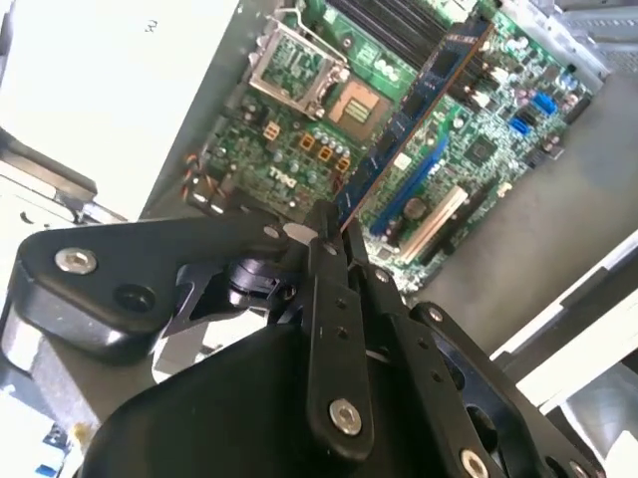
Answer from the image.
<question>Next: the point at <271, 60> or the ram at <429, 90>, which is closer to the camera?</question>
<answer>the ram at <429, 90></answer>
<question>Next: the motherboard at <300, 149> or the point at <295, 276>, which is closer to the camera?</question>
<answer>the point at <295, 276></answer>
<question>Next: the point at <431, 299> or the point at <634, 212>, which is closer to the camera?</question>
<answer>the point at <634, 212></answer>
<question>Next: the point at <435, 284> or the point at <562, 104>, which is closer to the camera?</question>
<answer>the point at <562, 104></answer>
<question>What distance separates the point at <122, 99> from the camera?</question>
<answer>roughly 188 millimeters</answer>
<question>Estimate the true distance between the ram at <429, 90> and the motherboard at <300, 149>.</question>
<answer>roughly 216 millimeters</answer>
